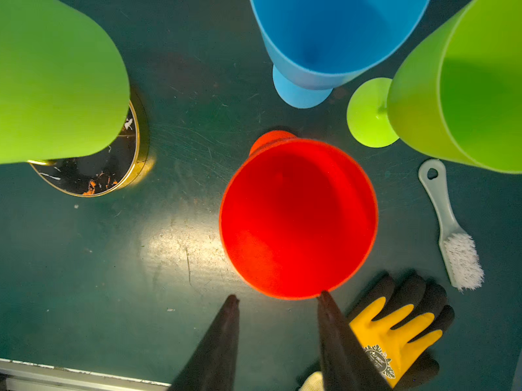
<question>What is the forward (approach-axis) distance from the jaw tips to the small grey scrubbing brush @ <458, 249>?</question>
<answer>around 13.9 centimetres</answer>
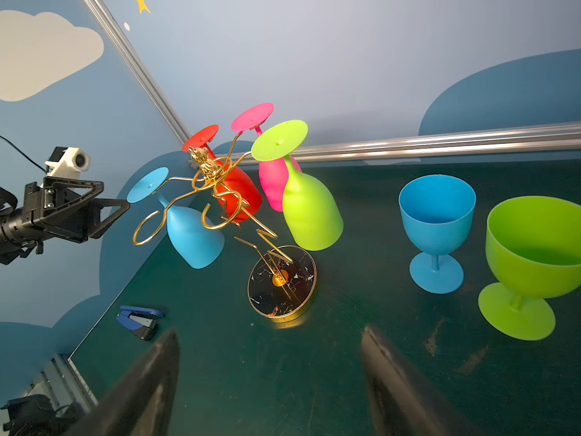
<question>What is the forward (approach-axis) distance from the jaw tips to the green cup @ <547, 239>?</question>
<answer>around 16.2 centimetres</answer>
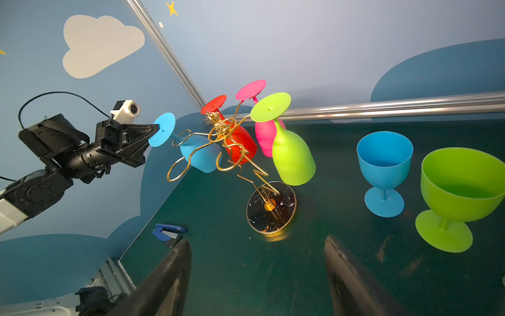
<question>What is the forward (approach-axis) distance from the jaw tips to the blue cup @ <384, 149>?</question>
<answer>around 24.9 centimetres</answer>
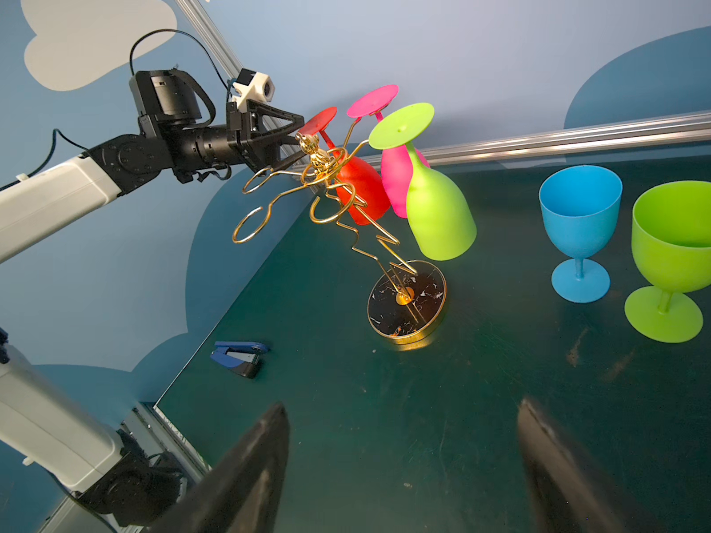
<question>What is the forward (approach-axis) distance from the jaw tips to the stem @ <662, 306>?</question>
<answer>around 23.3 centimetres</answer>
